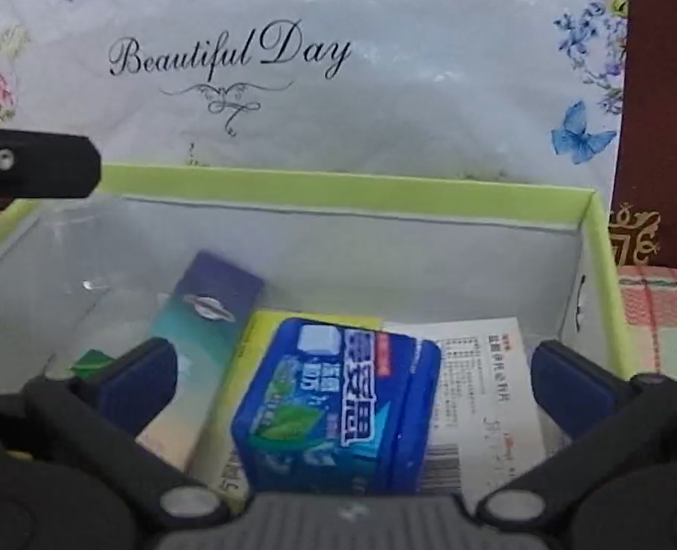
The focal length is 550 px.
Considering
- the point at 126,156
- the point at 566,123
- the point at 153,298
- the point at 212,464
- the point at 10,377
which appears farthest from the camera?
the point at 126,156

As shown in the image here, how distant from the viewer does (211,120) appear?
34.2 centimetres

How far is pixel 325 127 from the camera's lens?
1.056 ft

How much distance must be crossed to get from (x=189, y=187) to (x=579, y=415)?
0.710ft

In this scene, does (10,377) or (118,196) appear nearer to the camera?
(10,377)

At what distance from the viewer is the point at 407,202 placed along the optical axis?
240 mm

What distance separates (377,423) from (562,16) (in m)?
0.226

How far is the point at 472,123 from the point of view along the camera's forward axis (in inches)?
11.67

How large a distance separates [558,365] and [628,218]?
23.6 centimetres

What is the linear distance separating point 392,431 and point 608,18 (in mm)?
235

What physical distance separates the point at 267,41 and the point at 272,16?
1.5 centimetres

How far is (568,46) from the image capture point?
25.7cm

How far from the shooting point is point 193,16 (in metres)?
0.302

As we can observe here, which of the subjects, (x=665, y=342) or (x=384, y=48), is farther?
(x=384, y=48)

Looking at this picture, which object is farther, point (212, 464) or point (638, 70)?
point (638, 70)

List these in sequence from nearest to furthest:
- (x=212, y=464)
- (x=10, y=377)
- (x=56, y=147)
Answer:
(x=56, y=147) → (x=212, y=464) → (x=10, y=377)

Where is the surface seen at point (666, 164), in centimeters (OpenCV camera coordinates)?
(19.1, -5.9, 27.7)

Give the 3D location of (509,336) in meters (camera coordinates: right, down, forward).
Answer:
(0.081, 0.030, 0.253)

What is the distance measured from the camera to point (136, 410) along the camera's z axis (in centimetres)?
10.6

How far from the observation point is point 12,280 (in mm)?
246

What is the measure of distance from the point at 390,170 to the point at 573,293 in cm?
14.0

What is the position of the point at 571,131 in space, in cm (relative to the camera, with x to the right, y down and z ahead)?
(13.1, -7.8, 28.3)

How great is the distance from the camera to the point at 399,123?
1.008 ft
